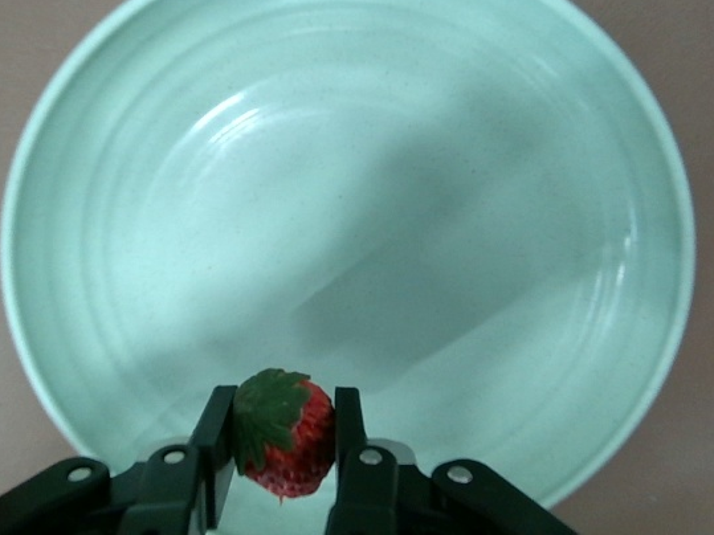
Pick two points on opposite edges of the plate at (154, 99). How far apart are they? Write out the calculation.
Physical size ≈ 18.7 cm
Opposite edges: (8, 181), (695, 238)
Size in pixels = sqrt((695 - 8)^2 + (238 - 181)^2) = 689 px
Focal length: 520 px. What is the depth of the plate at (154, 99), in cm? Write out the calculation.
Depth = focal length * physical size / size in pixels = 520 * 18.7 / 689 = 14.1 cm
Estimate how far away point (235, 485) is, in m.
0.178
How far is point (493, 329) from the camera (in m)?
0.170
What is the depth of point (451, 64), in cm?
14.4
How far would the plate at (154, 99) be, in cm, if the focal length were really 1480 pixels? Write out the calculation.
Depth = focal length * physical size / size in pixels = 1480 * 18.7 / 689 = 40.2 cm
